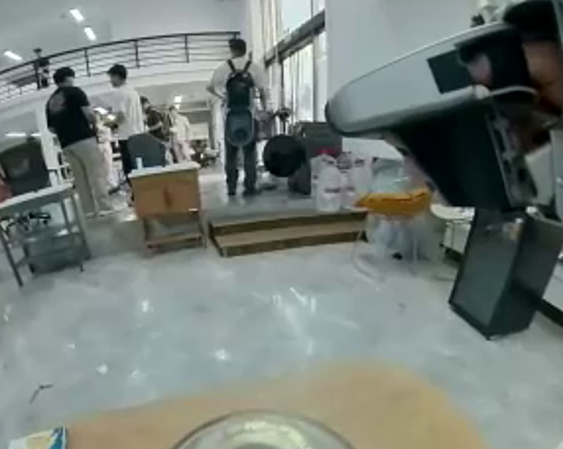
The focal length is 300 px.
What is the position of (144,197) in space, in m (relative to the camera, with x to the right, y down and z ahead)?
(-1.237, -0.293, 2.661)

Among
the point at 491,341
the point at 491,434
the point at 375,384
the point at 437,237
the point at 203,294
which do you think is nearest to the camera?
the point at 375,384

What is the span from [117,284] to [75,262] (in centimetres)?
93.5

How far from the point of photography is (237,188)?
416.8 centimetres

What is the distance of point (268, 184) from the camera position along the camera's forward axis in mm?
4669

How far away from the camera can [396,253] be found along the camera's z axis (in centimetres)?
278.2

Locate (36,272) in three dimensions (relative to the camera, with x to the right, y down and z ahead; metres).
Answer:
(-2.636, 0.340, 2.635)

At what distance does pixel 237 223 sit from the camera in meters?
3.090

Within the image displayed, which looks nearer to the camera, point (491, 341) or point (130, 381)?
point (130, 381)

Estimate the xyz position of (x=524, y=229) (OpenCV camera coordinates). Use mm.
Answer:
(1291, -61, 1414)

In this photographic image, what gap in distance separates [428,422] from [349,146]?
4.180 m

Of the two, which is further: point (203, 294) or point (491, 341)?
point (203, 294)

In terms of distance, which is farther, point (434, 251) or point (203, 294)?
point (434, 251)

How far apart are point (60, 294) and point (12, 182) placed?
5.531ft

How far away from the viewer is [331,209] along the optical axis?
11.571 ft

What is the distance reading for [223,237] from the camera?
9.846 ft

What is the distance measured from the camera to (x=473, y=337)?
1.572 m

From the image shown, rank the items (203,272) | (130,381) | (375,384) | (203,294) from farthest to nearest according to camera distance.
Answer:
(203,272) > (203,294) > (130,381) > (375,384)

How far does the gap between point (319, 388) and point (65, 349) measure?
165.6 centimetres

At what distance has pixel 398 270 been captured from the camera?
8.120 feet

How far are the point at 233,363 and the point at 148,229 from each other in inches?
84.64

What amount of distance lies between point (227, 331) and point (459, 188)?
5.306 ft

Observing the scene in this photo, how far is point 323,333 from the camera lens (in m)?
1.602
